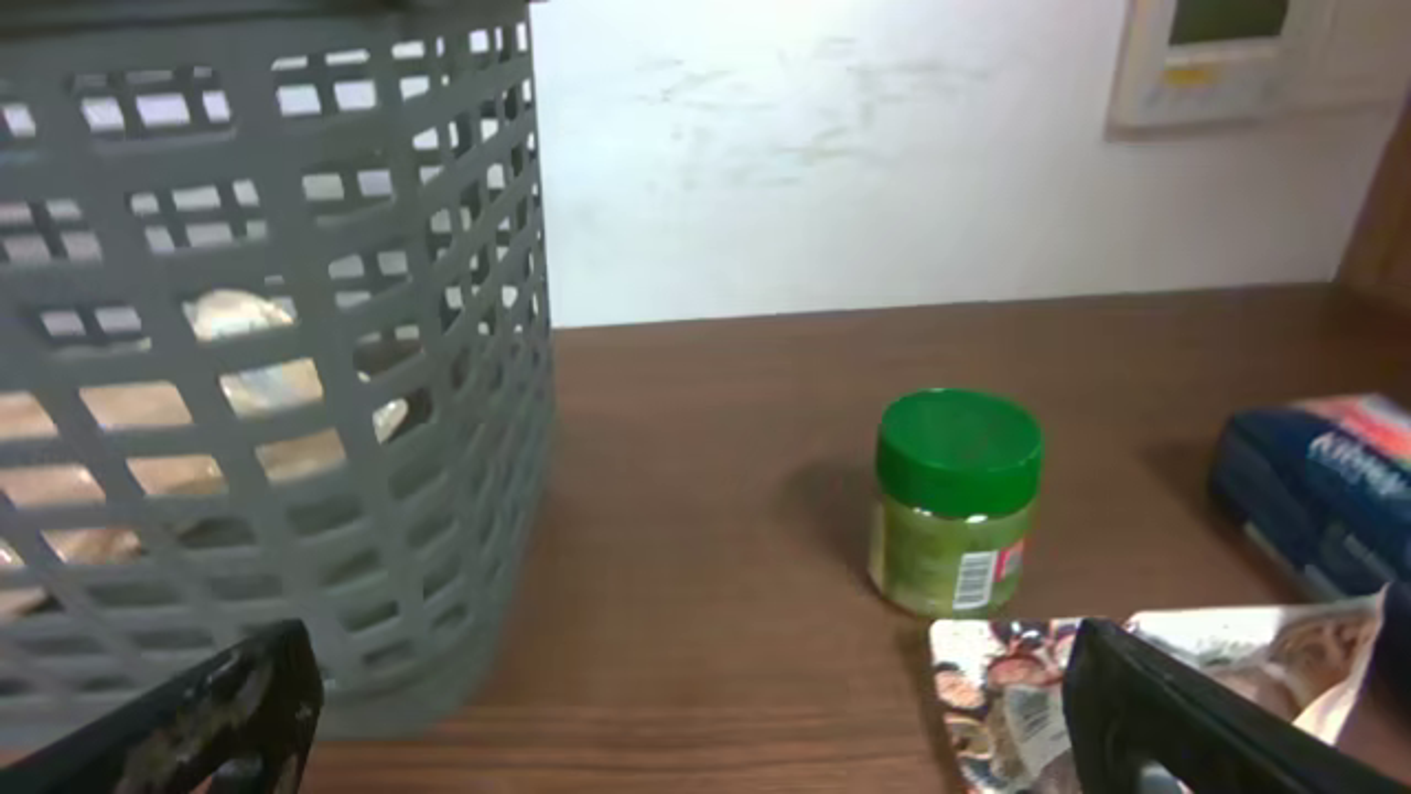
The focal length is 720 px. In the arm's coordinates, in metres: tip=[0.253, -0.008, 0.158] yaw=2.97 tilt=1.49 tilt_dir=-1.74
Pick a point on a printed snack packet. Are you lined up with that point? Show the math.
Printed snack packet: at (1286, 653)
Spot straight below the gripper: below the picture
Offset right in the picture ~ 0.182 m
Offset up in the picture ~ 0.093 m
Picture right, in the arm's axes = (cos(yaw), sin(yaw)) = (cos(2.97), sin(2.97)) = (-0.985, 0.171)
Picture up, in the arm's axes = (-sin(yaw), cos(yaw)) = (-0.171, -0.985)
Move = offset right * picture right + offset up * picture up = 0.182 * (-0.985, 0.171) + 0.093 * (-0.171, -0.985) = (-0.195, -0.060) m
Target = tip + move = (0.253, -0.008) + (-0.195, -0.060) = (0.058, -0.068) m
Length of the move = sqrt((-0.195)**2 + (-0.060)**2) = 0.204 m
Lined up (within 0.02 m)? 0.204 >= 0.02, so no
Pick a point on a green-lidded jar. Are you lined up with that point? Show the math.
Green-lidded jar: at (957, 437)
Spot straight below the gripper: below the picture
Offset right in the picture ~ 0.099 m
Offset up in the picture ~ 0.179 m
Picture right, in the arm's axes = (cos(yaw), sin(yaw)) = (cos(2.97), sin(2.97)) = (-0.985, 0.171)
Picture up, in the arm's axes = (-sin(yaw), cos(yaw)) = (-0.171, -0.985)
Move = offset right * picture right + offset up * picture up = 0.099 * (-0.985, 0.171) + 0.179 * (-0.171, -0.985) = (-0.128, -0.159) m
Target = tip + move = (0.253, -0.008) + (-0.128, -0.159) = (0.125, -0.167) m
Length of the move = sqrt((-0.128)**2 + (-0.159)**2) = 0.204 m
Lined up (within 0.02 m)? 0.204 >= 0.02, so no
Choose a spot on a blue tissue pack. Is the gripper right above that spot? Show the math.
Blue tissue pack: at (1310, 473)
Spot straight below the gripper: below the picture
Offset right in the picture ~ 0.259 m
Offset up in the picture ~ 0.189 m
Picture right, in the arm's axes = (cos(yaw), sin(yaw)) = (cos(2.97), sin(2.97)) = (-0.985, 0.171)
Picture up, in the arm's axes = (-sin(yaw), cos(yaw)) = (-0.171, -0.985)
Move = offset right * picture right + offset up * picture up = 0.259 * (-0.985, 0.171) + 0.189 * (-0.171, -0.985) = (-0.287, -0.142) m
Target = tip + move = (0.253, -0.008) + (-0.287, -0.142) = (-0.034, -0.150) m
Length of the move = sqrt((-0.287)**2 + (-0.142)**2) = 0.320 m
Lined up (within 0.02 m)? 0.320 >= 0.02, so no
